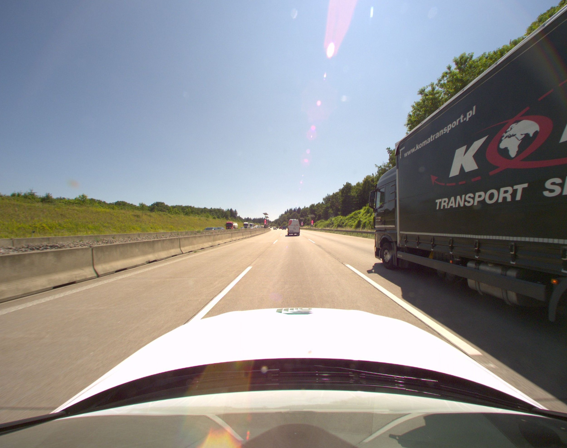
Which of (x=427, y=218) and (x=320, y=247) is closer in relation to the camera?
(x=427, y=218)

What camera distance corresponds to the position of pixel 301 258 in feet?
34.6

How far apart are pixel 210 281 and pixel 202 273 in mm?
1323

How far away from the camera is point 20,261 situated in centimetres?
552

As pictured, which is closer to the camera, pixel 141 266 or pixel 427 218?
pixel 427 218

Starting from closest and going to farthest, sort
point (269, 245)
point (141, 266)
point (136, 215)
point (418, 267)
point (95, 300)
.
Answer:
point (95, 300) < point (418, 267) < point (141, 266) < point (269, 245) < point (136, 215)

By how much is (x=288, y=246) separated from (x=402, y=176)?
1191cm

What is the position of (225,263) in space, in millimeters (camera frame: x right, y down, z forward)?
(-2482, 1687, 9703)

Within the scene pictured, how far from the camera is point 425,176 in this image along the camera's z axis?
16.9 ft

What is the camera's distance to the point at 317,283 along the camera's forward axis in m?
5.85

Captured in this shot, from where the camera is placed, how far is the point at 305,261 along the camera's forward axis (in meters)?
9.55

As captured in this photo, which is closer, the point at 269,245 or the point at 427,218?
the point at 427,218

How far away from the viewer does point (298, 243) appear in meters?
20.4

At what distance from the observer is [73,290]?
591cm

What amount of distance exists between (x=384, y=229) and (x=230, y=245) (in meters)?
15.2

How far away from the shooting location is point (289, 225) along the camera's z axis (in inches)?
1350

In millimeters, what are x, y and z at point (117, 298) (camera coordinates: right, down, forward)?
(-3724, 1648, 5105)

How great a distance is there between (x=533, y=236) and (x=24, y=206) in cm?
4693

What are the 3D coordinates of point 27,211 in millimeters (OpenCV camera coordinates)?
(-33362, -1557, 30056)

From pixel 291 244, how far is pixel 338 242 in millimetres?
4189

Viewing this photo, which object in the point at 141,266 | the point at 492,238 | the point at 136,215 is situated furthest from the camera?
the point at 136,215

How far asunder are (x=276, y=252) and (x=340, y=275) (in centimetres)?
702

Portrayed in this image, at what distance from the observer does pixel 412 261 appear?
5.83m
